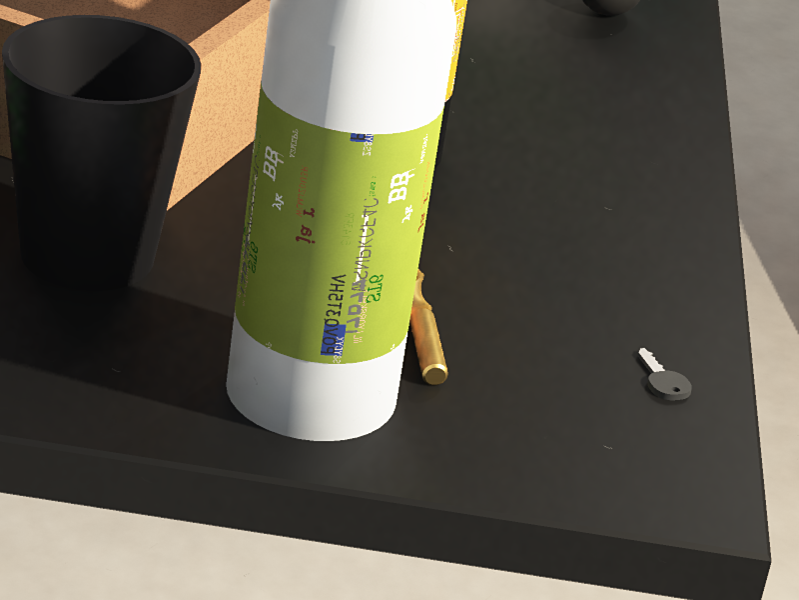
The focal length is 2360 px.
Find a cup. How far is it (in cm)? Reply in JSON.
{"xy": [95, 148], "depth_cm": 104.4}
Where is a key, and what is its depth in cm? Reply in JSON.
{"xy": [664, 379], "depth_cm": 109.0}
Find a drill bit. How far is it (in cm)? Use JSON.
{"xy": [426, 338], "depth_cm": 107.8}
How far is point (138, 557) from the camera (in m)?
2.27
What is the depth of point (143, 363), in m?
1.05
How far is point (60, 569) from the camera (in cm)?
223.6
